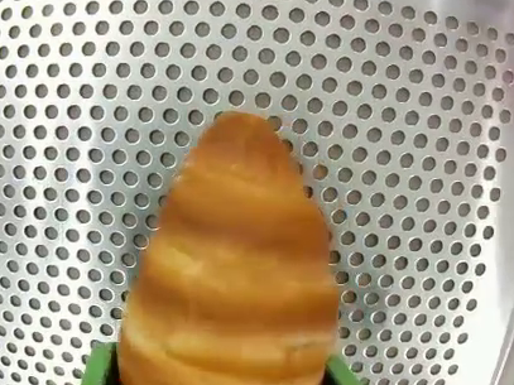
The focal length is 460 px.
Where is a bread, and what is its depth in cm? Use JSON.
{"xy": [226, 341], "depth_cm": 10.5}
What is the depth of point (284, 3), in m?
0.131
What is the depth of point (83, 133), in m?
0.147
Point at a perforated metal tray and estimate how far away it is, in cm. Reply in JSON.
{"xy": [19, 81], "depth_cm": 14.2}
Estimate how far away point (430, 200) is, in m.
0.145
